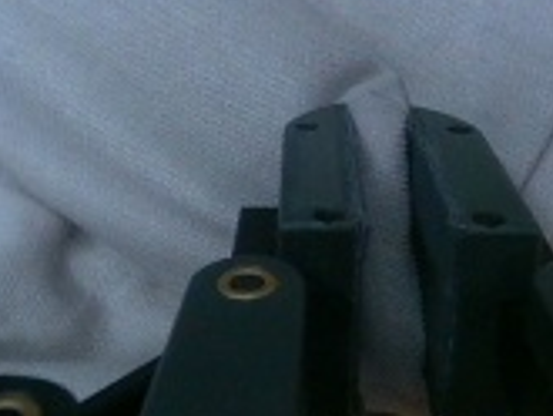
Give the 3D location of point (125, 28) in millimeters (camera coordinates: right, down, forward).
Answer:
(-22, -26, 104)

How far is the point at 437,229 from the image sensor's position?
0.263 feet

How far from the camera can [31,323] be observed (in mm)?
97

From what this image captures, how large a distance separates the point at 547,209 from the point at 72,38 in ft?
0.237

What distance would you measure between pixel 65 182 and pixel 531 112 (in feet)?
0.218

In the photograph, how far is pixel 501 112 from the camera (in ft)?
0.339

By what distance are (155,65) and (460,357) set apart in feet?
0.185

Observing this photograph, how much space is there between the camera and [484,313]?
0.076m

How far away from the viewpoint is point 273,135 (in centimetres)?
9.9

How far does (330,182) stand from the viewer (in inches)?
3.22

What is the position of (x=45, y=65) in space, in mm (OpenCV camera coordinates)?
(-34, -21, 106)

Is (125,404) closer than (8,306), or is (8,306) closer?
(125,404)

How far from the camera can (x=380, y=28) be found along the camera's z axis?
4.38 inches

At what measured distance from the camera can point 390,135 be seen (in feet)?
0.322

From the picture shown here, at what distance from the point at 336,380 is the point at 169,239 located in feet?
0.104

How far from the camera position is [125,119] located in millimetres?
101

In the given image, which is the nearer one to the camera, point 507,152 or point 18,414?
point 18,414

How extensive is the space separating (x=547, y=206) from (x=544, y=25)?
2.9cm

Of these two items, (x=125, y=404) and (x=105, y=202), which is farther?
(x=105, y=202)

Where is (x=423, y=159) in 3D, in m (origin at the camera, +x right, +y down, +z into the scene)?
(0.018, -0.006, 0.087)
